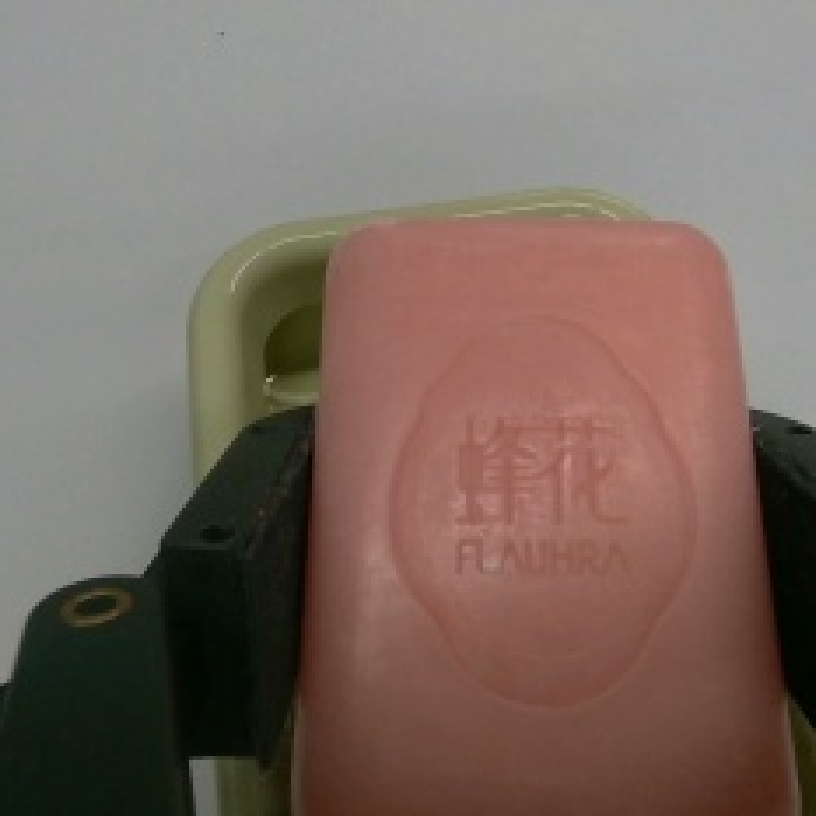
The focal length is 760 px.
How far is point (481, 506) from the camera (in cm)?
7.9
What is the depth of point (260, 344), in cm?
13.1
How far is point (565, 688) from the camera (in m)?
0.074
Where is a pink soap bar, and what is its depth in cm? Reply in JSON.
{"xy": [541, 695], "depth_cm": 7.4}
